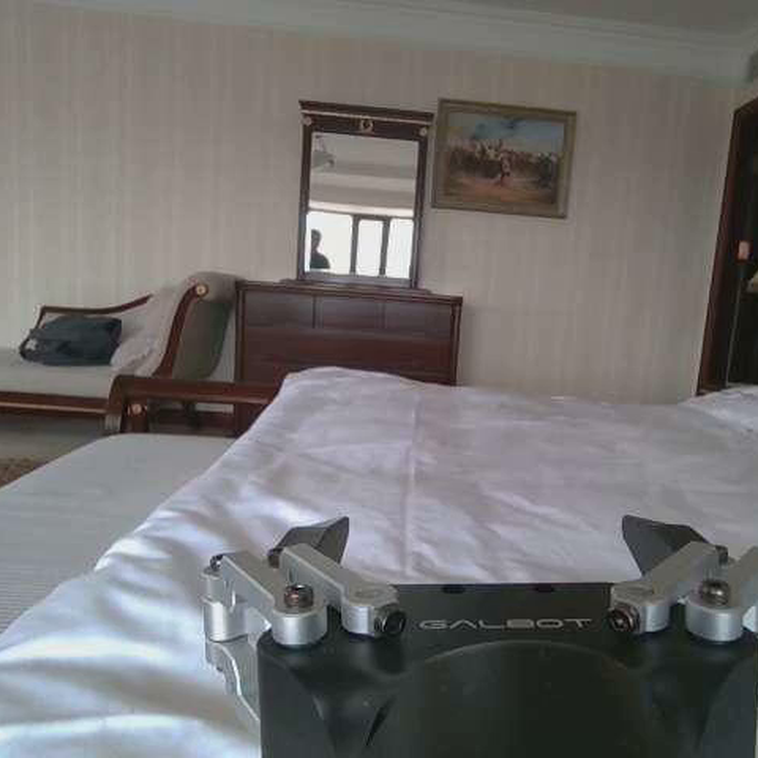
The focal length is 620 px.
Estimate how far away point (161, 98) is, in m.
3.433
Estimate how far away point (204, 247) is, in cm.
356.9
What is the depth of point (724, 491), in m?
0.929
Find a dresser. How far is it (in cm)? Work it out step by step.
Location: (294, 324)
Edges: (237, 332), (458, 333)
Size in pixels = √((458 - 237)² + (333 - 332)²) = 221 px
Physical size ≈ 113.6 cm
Depth = focal length × physical size / size in pixels = 620 × 113.6 / 221 = 318.7 cm
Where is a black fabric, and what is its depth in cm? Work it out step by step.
Location: (68, 340)
Edges: (24, 340), (117, 340)
Size in pixels = 117 - 24 = 93 px
Physical size ≈ 47.7 cm
Depth = focal length × physical size / size in pixels = 620 × 47.7 / 93 = 318.0 cm
